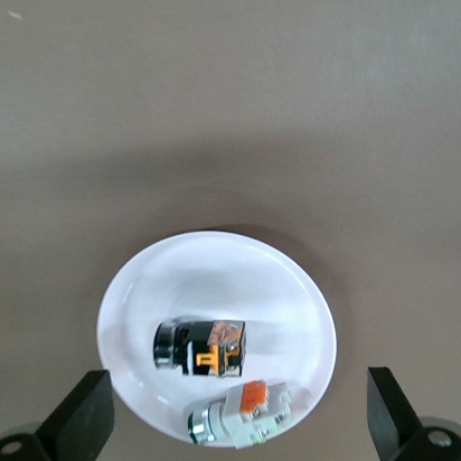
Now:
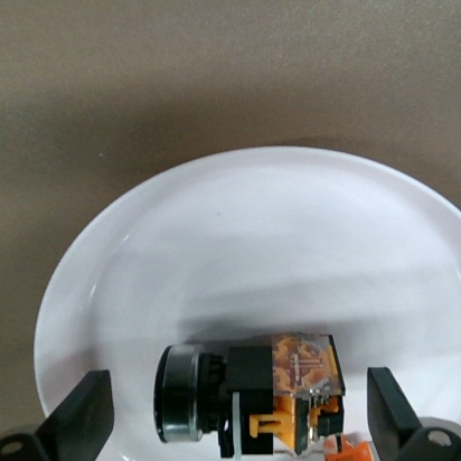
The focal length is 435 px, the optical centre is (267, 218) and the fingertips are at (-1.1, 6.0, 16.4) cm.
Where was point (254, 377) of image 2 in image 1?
[201, 336]
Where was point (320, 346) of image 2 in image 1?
[237, 326]
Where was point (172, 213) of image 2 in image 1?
[168, 256]
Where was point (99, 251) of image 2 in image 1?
[131, 274]
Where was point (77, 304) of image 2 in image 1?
[119, 301]
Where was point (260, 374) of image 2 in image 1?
[204, 334]
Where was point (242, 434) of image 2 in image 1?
[193, 364]
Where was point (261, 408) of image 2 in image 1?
[202, 351]
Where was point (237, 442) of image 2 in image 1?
[190, 367]
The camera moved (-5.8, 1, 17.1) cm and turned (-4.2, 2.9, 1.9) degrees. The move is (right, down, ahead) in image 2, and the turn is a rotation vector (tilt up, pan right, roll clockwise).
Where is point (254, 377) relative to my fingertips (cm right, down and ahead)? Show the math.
In image 1: (201, 336)
Lens distortion: small
Corrected for the turn = (201, 336) rotated by (4.2, -2.9, -1.9) degrees = (183, 306)
Parallax in x = 183 − 254 = -71 px
Pixels from centre = 183 − 267 = -84 px
Depth = (focal length × move right − pixels from centre × move ahead) ÷ parallax = (435 × (-5.8) − (-84) × 17.1) ÷ (-71) = (-2523 − (-1436.4)) ÷ (-71) = -1086.6 ÷ (-71) = 15.3 cm
Right of the camera = (x − centre x) × depth ÷ focal length = (254 − 267) × 15.3 ÷ 435 = -0.5 cm
Down from the camera = (y − centre y) × depth ÷ focal length = (377 − 218) × 15.3 ÷ 435 = 5.6 cm
From the fingertips = (right, down, depth) − fingertips = (-0.5, 5.6, 15.3) − (-1.1, 6.0, 16.4) = (0.6, -0.4, -1.1) cm
Would closing now pinch that exact spot? yes
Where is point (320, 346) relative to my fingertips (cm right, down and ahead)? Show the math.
In image 1: (237, 326)
Lens distortion: small
Corrected for the turn = (237, 326) rotated by (4.2, -2.9, -1.9) degrees = (218, 294)
Parallax in x = 218 − 320 = -102 px
Pixels from centre = 218 − 267 = -49 px
Depth = (focal length × move right − pixels from centre × move ahead) ÷ parallax = (435 × (-5.8) − (-49) × 17.1) ÷ (-102) = (-2523 − (-837.9)) ÷ (-102) = -1685.1 ÷ (-102) = 16.5 cm
Right of the camera = (x − centre x) × depth ÷ focal length = (320 − 267) × 16.5 ÷ 435 = 2.0 cm
Down from the camera = (y − centre y) × depth ÷ focal length = (346 − 218) × 16.5 ÷ 435 = 4.9 cm
From the fingertips = (right, down, depth) − fingertips = (2.0, 4.9, 16.5) − (-1.1, 6.0, 16.4) = (3.1, -1.1, 0.1) cm
Would closing now pinch that exact spot? maybe
